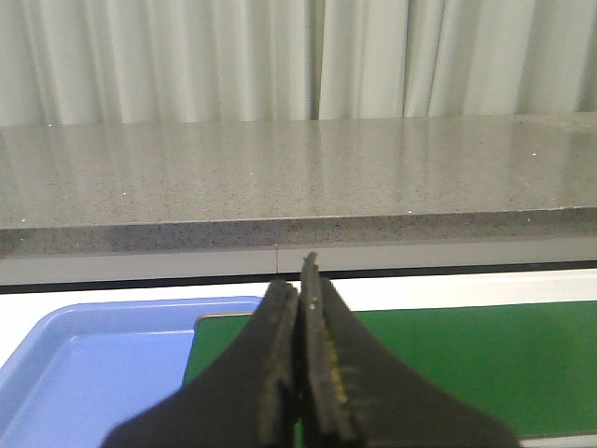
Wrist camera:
what is the distance from camera to pixel x=490, y=264 minus the distance to the spot at x=466, y=364
Measure in centimeters.
Depth-wise, pixel x=490, y=264 exceeds the spot at x=466, y=364 by 26.2 cm.
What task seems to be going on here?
No clear task can be seen, as the gripper is just pointing ahead and doesn't appear to be holding anything.
Which is closest to the camera between pixel x=42, y=390 and pixel x=174, y=20?
In this photo, of pixel x=42, y=390 and pixel x=174, y=20, the one closer to the camera is pixel x=42, y=390.
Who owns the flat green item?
I can't tell who owns it from the photo.
Distance of the blue tray at x=84, y=364 from the lens (centimeters)?
The camera sees the blue tray at x=84, y=364 at a depth of 47.5 cm.
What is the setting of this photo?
It looks like an indoor work area with a speckled grey-brown surface and pale vertical folds or panels behind it.
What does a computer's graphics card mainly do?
It mainly works out the images that are shown on the screen.
